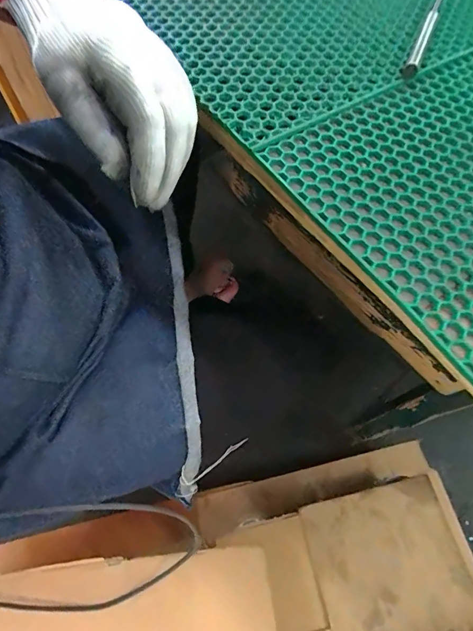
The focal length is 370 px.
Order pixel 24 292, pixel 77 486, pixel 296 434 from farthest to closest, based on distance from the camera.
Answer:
pixel 296 434 → pixel 77 486 → pixel 24 292

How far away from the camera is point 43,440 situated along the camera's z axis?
30.5cm

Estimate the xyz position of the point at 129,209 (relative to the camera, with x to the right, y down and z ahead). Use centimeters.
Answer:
(-13.3, -13.0, 45.5)

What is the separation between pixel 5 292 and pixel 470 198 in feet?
1.086

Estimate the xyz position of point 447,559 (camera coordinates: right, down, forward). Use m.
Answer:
(0.317, 0.366, 0.554)

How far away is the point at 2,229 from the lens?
0.854 ft

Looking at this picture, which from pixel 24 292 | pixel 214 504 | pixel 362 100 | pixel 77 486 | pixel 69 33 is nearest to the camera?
pixel 69 33

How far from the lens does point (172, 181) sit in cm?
24.1

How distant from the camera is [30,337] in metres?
0.269

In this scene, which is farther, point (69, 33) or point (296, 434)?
point (296, 434)

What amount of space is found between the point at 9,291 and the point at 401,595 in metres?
0.638

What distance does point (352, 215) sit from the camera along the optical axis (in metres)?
0.246

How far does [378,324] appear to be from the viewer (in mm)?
426

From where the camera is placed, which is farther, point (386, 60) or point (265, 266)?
point (265, 266)

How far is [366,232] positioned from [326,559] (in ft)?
1.692

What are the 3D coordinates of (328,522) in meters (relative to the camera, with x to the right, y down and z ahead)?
(0.141, 0.318, 0.564)

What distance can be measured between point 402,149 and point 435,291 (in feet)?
0.381

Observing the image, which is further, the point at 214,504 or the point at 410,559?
the point at 214,504

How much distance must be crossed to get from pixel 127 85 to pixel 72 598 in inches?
20.98

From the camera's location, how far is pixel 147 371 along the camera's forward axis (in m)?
0.347

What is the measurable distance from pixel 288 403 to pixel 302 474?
276mm

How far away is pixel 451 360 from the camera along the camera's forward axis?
0.689ft

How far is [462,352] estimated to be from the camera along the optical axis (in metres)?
0.212
